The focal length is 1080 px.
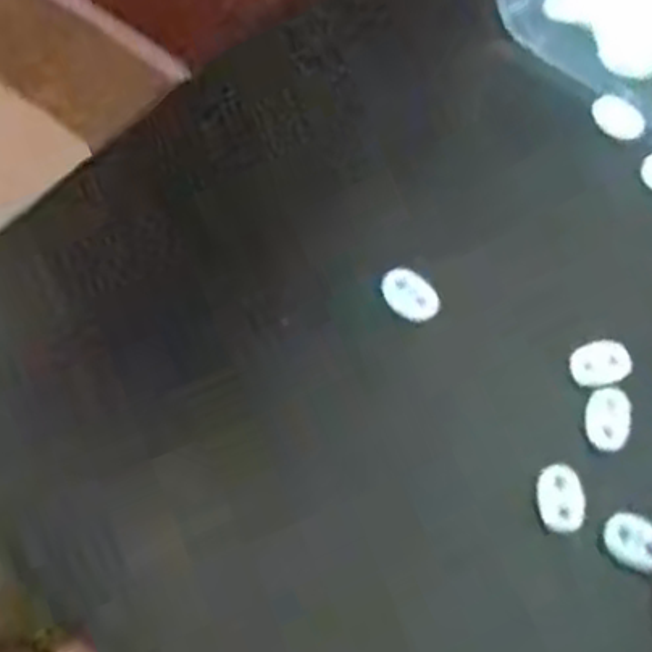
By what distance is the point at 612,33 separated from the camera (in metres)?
0.48

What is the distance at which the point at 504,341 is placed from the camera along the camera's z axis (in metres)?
0.48

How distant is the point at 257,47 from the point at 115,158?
0.07 meters

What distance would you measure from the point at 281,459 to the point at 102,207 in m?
0.15

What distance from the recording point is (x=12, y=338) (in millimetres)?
439

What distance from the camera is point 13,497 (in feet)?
1.49

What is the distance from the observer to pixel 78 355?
1.471ft

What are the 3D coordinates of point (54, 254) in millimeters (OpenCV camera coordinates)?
(-111, -29, 433)

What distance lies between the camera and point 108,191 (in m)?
0.43

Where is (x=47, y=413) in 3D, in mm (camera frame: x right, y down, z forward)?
(-119, 37, 452)

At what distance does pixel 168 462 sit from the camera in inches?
18.93

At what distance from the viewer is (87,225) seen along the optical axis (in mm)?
434

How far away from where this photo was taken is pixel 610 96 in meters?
0.47

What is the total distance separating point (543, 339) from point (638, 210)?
0.07 meters

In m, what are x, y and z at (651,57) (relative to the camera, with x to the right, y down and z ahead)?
(0.143, -0.118, 0.481)

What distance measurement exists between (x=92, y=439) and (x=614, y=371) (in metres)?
0.22
